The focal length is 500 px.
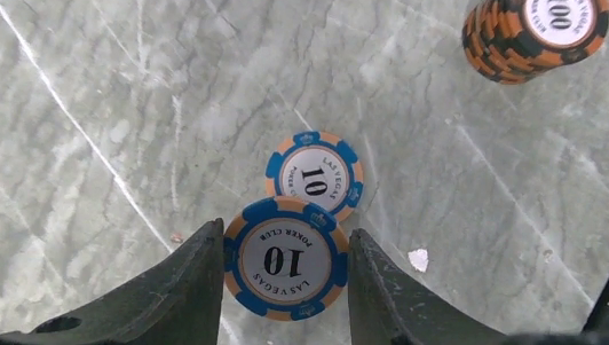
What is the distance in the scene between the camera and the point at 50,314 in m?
0.196

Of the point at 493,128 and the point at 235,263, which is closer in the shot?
the point at 235,263

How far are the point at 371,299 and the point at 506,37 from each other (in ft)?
0.444

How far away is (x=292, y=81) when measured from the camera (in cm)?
20.9

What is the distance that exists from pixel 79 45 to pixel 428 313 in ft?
0.615

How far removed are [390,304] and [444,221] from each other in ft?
0.408

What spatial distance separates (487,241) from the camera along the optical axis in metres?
0.203

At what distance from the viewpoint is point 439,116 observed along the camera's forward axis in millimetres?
209

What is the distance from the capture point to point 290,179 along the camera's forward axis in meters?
0.202

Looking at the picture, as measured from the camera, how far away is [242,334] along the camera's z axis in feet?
0.647

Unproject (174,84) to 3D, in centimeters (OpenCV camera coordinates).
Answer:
(-5.4, -3.7, 20.8)

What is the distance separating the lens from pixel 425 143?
207 millimetres

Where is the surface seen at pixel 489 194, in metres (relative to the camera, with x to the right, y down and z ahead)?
(0.077, 0.009, 0.206)

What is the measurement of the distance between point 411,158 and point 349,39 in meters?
0.057

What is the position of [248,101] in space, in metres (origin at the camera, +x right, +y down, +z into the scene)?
(-0.023, -0.030, 0.208)

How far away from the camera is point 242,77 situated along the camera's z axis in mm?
209

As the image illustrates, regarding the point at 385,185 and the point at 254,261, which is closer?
the point at 254,261

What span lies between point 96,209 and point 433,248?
0.139 m

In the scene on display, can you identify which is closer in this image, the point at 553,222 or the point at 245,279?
the point at 245,279

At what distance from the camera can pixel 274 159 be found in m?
0.203

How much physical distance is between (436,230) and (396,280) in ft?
0.357
